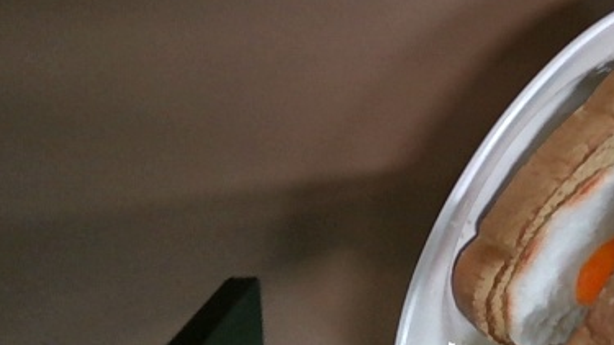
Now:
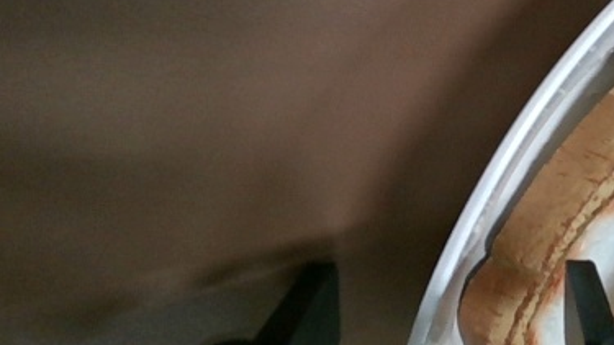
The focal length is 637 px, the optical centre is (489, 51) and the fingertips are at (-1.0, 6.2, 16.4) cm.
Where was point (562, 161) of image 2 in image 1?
[535, 163]
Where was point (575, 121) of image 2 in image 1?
[547, 134]
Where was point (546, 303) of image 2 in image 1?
[519, 272]
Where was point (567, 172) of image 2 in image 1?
[538, 172]
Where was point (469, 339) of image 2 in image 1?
[459, 298]
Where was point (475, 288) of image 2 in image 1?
[465, 258]
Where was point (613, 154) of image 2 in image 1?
[573, 160]
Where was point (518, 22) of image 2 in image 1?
[505, 57]
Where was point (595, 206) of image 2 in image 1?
[559, 199]
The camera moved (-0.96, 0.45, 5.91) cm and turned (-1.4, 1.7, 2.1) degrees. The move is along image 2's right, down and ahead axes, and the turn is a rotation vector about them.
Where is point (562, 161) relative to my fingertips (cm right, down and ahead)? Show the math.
Match in image 1: (535, 163)
Lens distortion: small
Corrected for the turn = (535, 163) rotated by (1.4, -1.7, -2.1) degrees = (520, 145)
Parallax in x = 520 - 562 = -42 px
Pixels from centre = 520 - 489 = 31 px
Depth = (focal length * move right - pixels from centre * move ahead) / parallax = (637 * (-0.96) - 31 * 5.91) / (-42) = (-611.52 - 183.21) / (-42) = -794.73 / (-42) = 18.9 cm
Right of the camera = (x - centre x) * depth / focal length = (562 - 489) * 18.9 / 637 = 2.2 cm
Down from the camera = (y - centre y) * depth / focal length = (161 - 51) * 18.9 / 637 = 3.3 cm
From the fingertips = (right, down, depth) - fingertips = (2.2, 3.3, 18.9) - (-1.0, 6.2, 16.4) = (3.2, -2.9, 2.5) cm
Between the fingers? no
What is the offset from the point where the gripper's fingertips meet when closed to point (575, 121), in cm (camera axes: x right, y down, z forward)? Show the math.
Match in image 1: (547, 134)
Lens distortion: small
Corrected for the turn = (547, 134) rotated by (1.4, -1.7, -2.1) degrees = (531, 116)
Parallax in x = 531 - 575 = -44 px
Pixels from centre = 531 - 489 = 42 px
Depth = (focal length * move right - pixels from centre * move ahead) / parallax = (637 * (-0.96) - 42 * 5.91) / (-44) = (-611.52 - 248.22) / (-44) = -859.74 / (-44) = 19.5 cm
Right of the camera = (x - centre x) * depth / focal length = (575 - 489) * 19.5 / 637 = 2.6 cm
Down from the camera = (y - centre y) * depth / focal length = (121 - 51) * 19.5 / 637 = 2.1 cm
From the fingertips = (right, down, depth) - fingertips = (2.6, 2.1, 19.5) - (-1.0, 6.2, 16.4) = (3.6, -4.1, 3.1) cm
Between the fingers? no
